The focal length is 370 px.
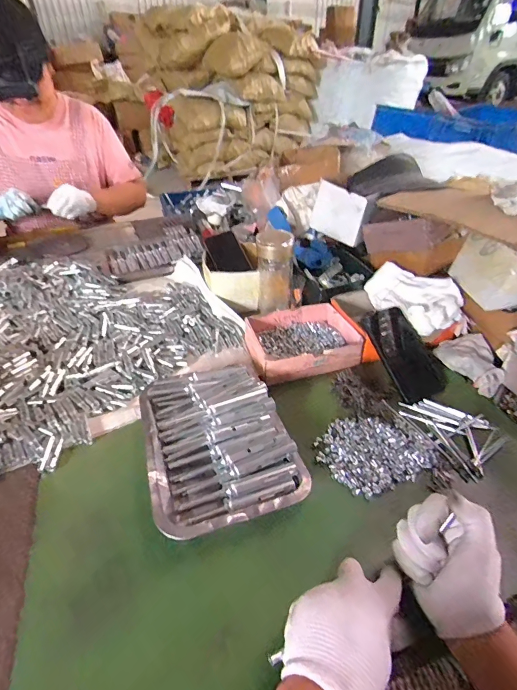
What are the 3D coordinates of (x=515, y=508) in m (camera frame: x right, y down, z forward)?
(0.307, 0.194, 0.443)

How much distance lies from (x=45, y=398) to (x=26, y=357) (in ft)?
0.40

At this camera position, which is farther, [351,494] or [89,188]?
[89,188]

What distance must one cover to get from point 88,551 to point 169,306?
46.1 cm

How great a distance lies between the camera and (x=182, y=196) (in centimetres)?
157.0

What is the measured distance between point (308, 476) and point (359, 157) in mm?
804

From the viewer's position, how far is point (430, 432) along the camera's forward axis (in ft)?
1.73

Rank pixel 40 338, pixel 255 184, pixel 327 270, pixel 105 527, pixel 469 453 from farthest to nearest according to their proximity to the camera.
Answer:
pixel 255 184, pixel 327 270, pixel 40 338, pixel 469 453, pixel 105 527

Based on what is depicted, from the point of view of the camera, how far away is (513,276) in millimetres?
559

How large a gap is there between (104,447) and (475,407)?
0.56m

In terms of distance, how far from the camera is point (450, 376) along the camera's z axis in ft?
2.00

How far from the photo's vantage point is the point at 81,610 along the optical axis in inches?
14.80

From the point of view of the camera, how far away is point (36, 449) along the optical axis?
0.51 meters

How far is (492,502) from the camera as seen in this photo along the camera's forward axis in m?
0.45

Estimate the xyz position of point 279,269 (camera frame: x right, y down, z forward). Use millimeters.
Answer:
(36, -135, 659)

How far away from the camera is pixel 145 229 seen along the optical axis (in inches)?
44.25

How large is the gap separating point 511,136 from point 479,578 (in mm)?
1658

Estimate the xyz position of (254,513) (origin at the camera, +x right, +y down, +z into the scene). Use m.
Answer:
(-0.004, 0.188, 0.415)

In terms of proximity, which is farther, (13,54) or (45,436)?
(13,54)

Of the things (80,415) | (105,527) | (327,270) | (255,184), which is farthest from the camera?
(255,184)

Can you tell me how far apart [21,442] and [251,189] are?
0.83m

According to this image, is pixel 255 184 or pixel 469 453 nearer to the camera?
pixel 469 453

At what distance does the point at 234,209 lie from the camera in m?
1.10
